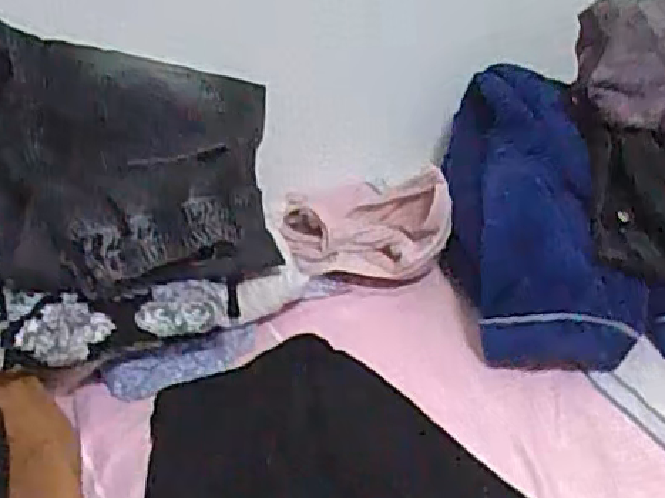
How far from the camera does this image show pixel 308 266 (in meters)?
0.940

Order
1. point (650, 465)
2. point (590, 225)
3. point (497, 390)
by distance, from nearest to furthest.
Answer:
point (650, 465) → point (497, 390) → point (590, 225)

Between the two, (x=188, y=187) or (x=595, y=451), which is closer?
(x=595, y=451)

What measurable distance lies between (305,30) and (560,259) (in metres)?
0.372

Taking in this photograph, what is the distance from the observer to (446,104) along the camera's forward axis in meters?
1.122

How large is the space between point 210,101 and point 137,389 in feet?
1.101

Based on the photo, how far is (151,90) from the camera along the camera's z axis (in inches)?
35.63

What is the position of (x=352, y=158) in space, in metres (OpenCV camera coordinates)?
(0.033, -0.147, 1.296)

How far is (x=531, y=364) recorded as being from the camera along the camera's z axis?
0.779 meters

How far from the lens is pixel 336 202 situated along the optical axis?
1.034 metres

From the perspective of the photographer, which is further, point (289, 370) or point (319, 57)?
point (319, 57)

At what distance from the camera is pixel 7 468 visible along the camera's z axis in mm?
761

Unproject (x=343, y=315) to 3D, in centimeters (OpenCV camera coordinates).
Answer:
(1.4, 7.3, 89.2)

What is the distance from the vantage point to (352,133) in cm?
120.2

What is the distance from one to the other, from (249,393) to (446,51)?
0.477 metres

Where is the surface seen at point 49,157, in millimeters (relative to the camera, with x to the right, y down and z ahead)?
(-292, -96, 872)

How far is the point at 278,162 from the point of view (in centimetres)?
131.5

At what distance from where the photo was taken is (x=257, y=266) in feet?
2.777

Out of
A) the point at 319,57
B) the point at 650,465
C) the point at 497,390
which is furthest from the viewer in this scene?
the point at 319,57

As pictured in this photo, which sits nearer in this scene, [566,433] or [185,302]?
[566,433]

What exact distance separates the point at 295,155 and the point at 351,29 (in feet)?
1.461

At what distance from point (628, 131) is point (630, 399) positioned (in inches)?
12.36

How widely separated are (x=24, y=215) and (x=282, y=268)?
0.850ft
